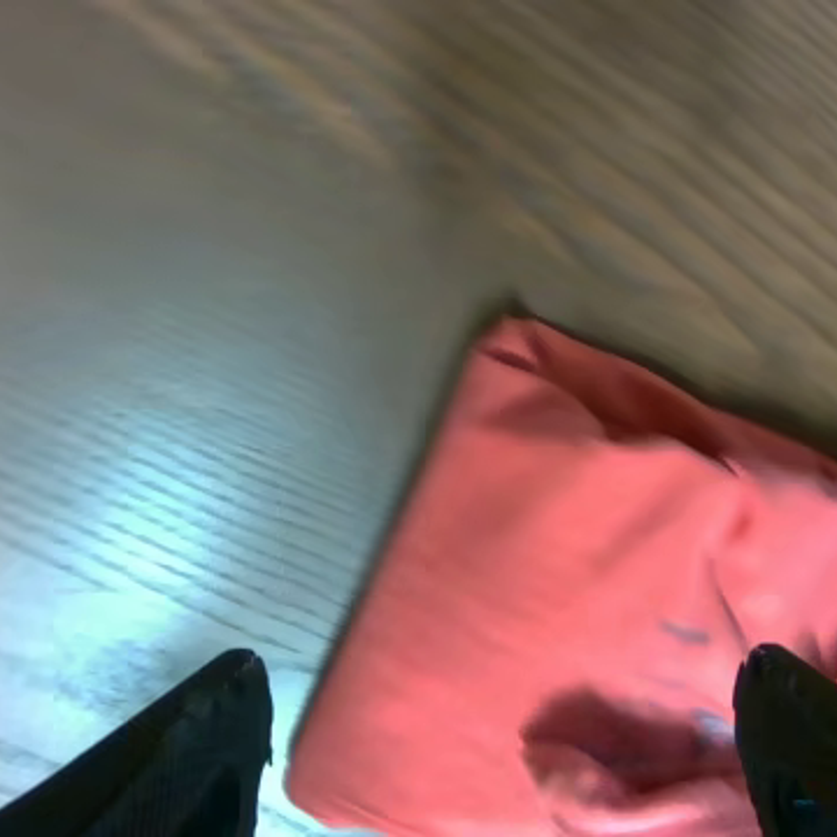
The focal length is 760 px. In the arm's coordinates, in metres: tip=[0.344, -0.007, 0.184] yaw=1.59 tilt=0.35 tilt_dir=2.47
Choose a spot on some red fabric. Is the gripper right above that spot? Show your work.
Red fabric: at (631, 538)
Where the gripper would land: (382, 414)
Gap right in the image ≈ 0.077 m
Gap up in the image ≈ -0.034 m
Image right, in the arm's axes = (cos(yaw), sin(yaw)) = (cos(1.59), sin(1.59)) = (-0.019, 1.000)
Image up, in the arm's axes = (-sin(yaw), cos(yaw)) = (-1.000, -0.019)
Move = gap right × image right + gap up × image up = 0.077 × (-0.019, 1.000) + (-0.034) × (-1.000, -0.019) = (0.033, 0.078) m
Target = tip + move = (0.344, -0.007) + (0.033, 0.078) = (0.377, 0.071) m
Length of the move = √(0.033² + 0.078²) = 0.085 m
Lined up (within 0.02 m)? 0.085 ≥ 0.02, so no
